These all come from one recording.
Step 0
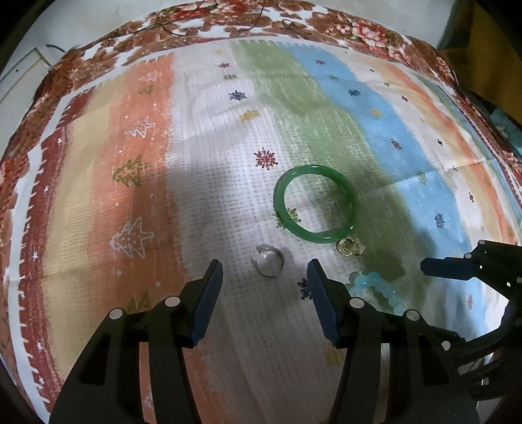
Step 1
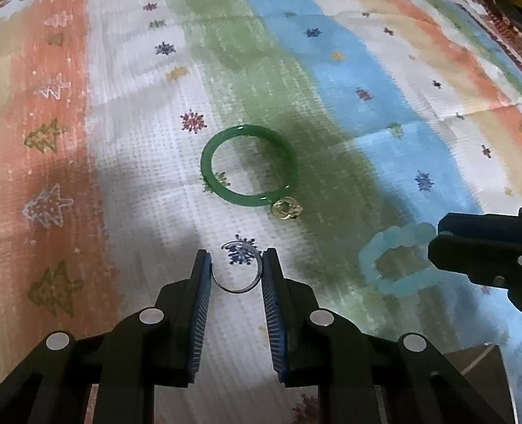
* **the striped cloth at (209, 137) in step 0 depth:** 0.19 metres
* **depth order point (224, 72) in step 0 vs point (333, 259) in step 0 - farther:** Point (224, 72) in step 0
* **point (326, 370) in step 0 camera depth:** 0.11 metres
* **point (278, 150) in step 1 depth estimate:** 0.26 metres
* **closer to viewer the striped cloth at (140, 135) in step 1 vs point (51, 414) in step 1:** Point (51, 414) in step 1
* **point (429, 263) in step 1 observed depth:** 0.23 metres
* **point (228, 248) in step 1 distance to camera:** 0.21 metres
